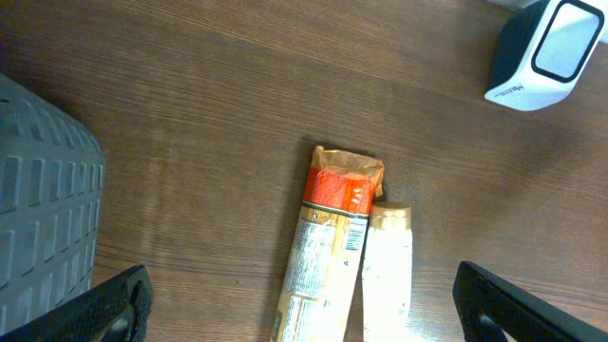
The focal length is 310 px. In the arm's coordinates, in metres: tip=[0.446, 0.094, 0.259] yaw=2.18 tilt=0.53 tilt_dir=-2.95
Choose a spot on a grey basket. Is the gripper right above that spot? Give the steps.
Grey basket: pixel (51, 153)
Going straight down, the gripper lands at: (250, 205)
Offset right in the image: about -0.129 m
Offset up in the image: about 0.046 m
Image right, in the arm's axes = (cos(yaw), sin(yaw)) = (cos(2.18), sin(2.18)) = (-0.572, 0.820)
Image up, in the arm's axes = (-sin(yaw), cos(yaw)) = (-0.820, -0.572)
Move = offset right * image right + offset up * image up = -0.129 * (-0.572, 0.820) + 0.046 * (-0.820, -0.572) = (0.036, -0.132) m
Target = tip + move = (0.446, 0.094) + (0.036, -0.132) = (0.482, -0.038) m
Length of the move = sqrt(0.036^2 + (-0.132)^2) = 0.137 m
Lined up (within 0.02 m)? 0.137 >= 0.02, so no
